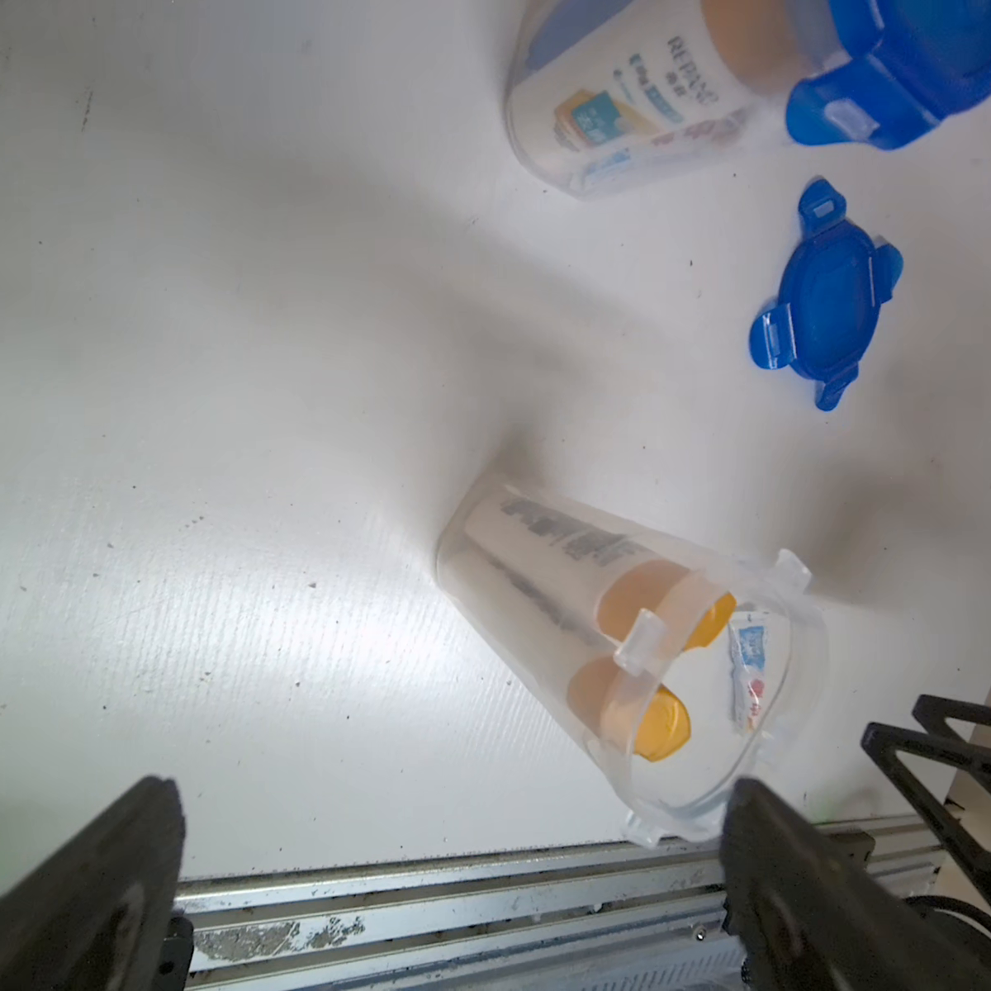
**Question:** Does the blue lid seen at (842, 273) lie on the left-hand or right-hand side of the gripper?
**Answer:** Right.

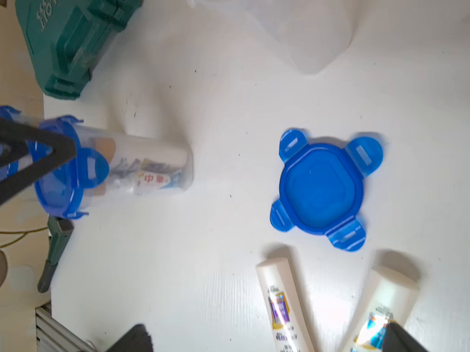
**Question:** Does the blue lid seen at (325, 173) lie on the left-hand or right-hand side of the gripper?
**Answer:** Right.

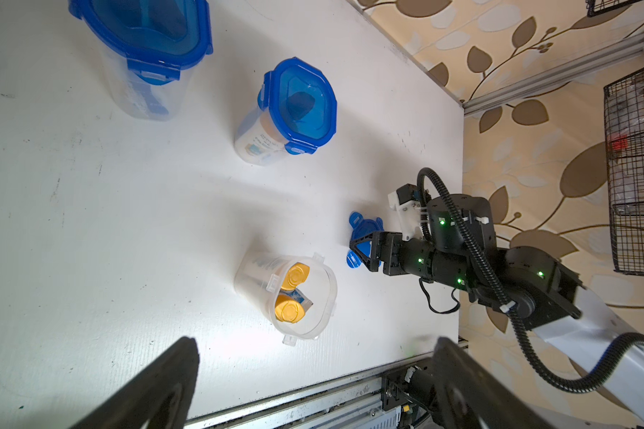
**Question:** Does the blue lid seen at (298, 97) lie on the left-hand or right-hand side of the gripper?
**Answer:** Left.

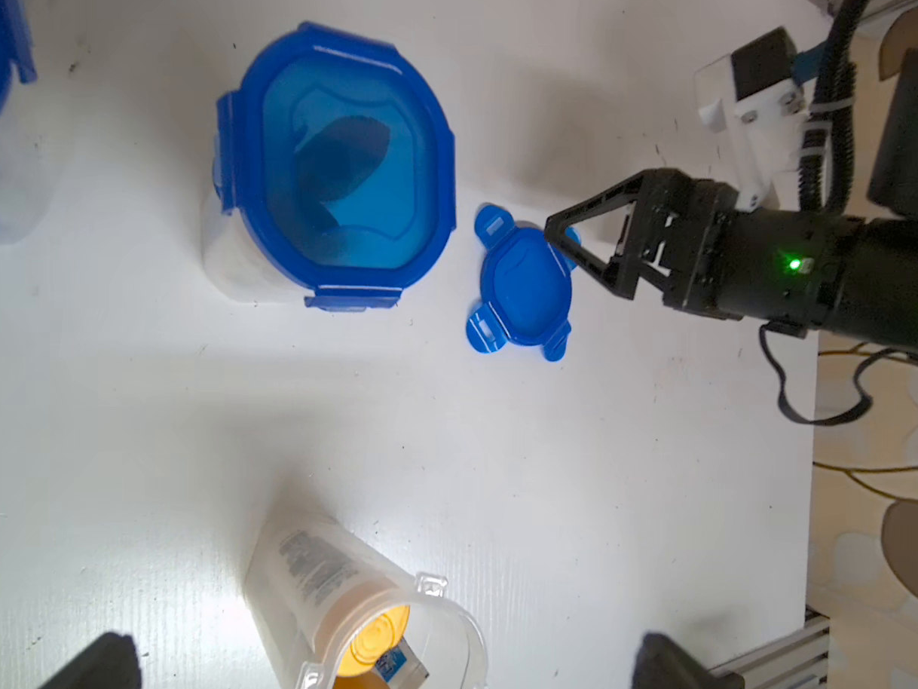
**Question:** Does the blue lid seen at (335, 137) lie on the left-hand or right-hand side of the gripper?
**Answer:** Left.

